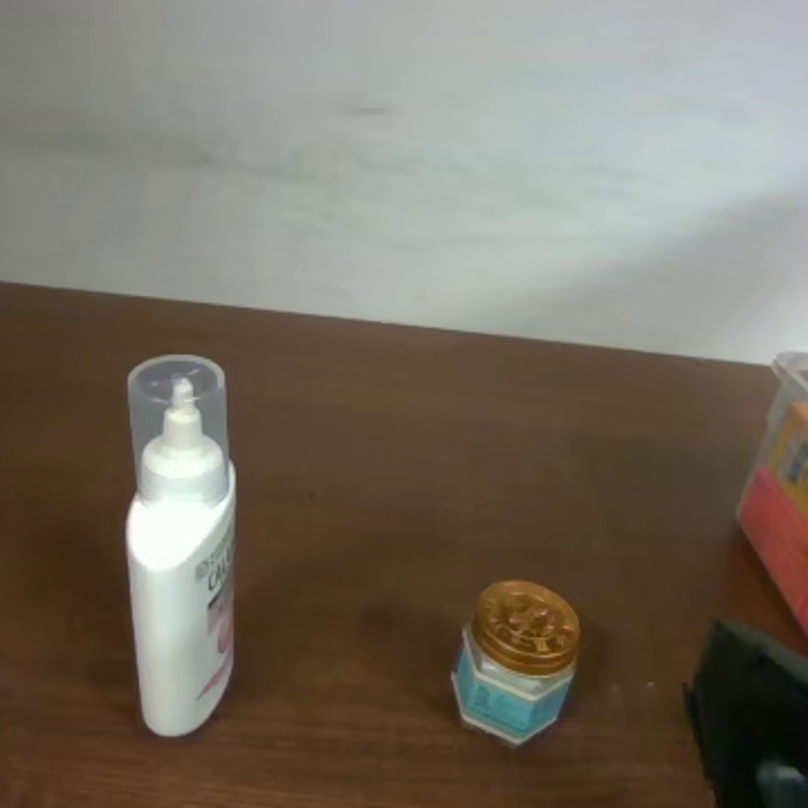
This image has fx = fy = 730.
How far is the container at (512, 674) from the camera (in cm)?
28.3
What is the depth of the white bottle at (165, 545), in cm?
24.1
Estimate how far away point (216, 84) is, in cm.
55.3
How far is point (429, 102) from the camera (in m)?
0.547
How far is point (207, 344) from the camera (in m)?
0.565
